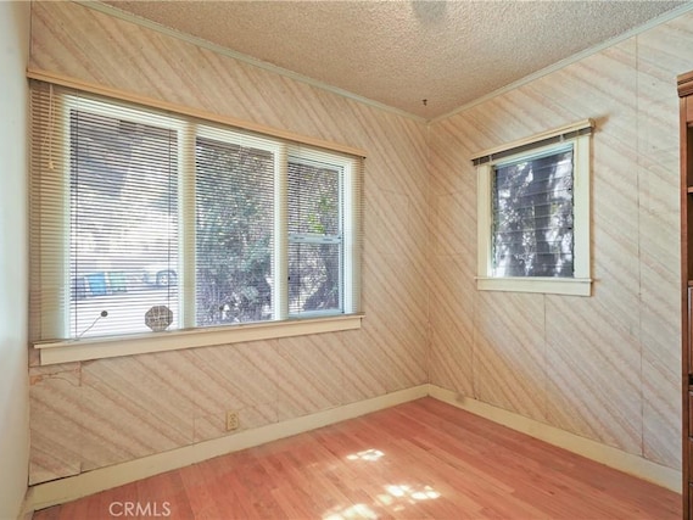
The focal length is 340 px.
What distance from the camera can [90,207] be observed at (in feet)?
6.39

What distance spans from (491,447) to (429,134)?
2.76 meters

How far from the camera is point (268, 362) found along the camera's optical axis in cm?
247

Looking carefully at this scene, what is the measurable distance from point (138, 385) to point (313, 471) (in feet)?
3.78

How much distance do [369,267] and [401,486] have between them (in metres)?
1.63

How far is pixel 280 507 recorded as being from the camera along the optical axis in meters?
1.78

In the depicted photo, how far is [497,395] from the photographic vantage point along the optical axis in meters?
2.75

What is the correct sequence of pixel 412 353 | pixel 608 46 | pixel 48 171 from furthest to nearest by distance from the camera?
1. pixel 412 353
2. pixel 608 46
3. pixel 48 171

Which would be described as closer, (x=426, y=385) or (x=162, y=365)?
(x=162, y=365)

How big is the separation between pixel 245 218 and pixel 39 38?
1.37 meters

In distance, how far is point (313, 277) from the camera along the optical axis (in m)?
2.77

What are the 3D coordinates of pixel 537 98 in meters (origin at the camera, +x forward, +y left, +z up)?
(2.53, -1.44, 1.21)

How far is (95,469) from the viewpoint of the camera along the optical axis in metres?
1.92

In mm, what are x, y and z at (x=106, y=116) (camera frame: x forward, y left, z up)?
(2002, 1360, 818)

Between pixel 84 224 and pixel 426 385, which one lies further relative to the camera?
pixel 426 385

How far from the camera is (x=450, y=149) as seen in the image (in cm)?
319

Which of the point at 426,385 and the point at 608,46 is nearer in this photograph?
the point at 608,46

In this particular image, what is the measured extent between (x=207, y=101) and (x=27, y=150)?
3.25 feet

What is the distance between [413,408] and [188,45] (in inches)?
127

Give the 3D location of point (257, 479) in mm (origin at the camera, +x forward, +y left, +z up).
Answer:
(2025, 515, -1279)

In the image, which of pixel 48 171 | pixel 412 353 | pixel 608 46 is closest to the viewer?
pixel 48 171

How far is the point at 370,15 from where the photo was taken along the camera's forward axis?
1.96m

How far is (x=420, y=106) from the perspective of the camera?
3091mm
